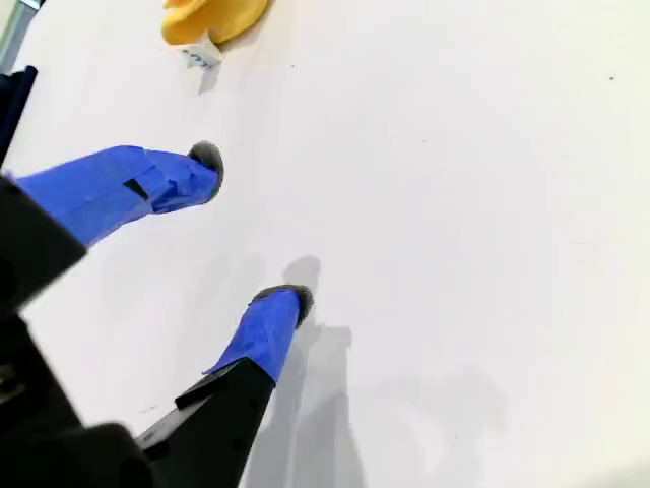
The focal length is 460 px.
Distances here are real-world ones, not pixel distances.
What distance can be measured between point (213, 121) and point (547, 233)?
0.558 ft

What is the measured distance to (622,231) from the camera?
0.366 feet

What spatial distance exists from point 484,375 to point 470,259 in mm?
32

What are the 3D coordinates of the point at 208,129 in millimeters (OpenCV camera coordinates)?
(-60, -57, 232)

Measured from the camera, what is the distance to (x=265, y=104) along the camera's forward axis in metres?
0.208

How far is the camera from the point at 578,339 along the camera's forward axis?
111 millimetres

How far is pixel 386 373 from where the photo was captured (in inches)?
5.35

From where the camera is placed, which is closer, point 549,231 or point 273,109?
point 549,231

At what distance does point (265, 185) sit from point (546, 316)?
0.119 m

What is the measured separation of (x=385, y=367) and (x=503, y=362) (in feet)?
0.113

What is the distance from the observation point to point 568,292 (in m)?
0.114

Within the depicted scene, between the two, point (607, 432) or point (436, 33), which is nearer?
point (607, 432)

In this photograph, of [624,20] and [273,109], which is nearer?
[624,20]

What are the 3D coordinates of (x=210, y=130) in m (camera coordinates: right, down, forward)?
(-0.059, -0.056, 0.230)

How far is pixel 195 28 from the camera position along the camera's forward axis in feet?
0.787

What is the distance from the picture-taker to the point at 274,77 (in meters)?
0.210

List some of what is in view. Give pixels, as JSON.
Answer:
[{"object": "towel", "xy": [212, 15]}]

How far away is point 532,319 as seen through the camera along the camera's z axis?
117 mm
